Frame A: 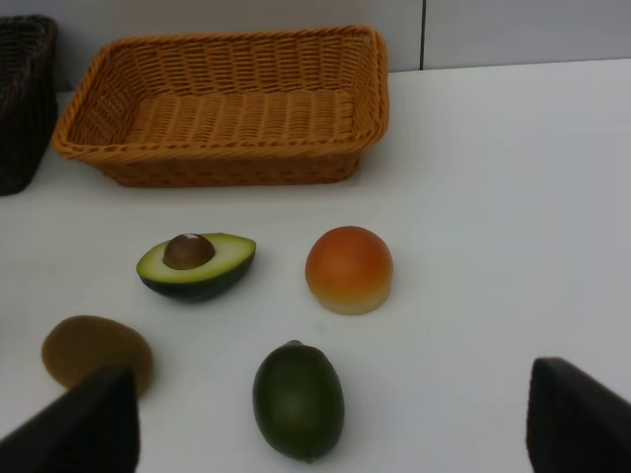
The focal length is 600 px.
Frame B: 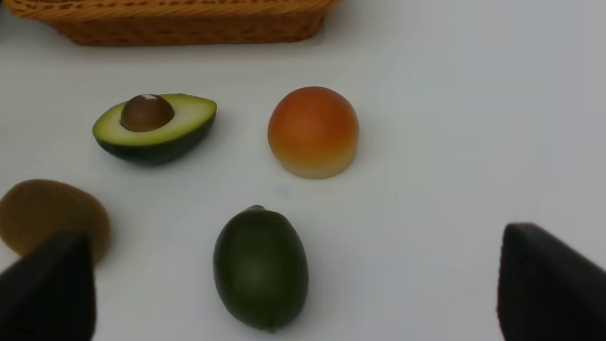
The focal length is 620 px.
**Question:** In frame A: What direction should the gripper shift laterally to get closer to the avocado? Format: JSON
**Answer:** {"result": "left"}

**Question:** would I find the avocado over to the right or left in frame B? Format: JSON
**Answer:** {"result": "left"}

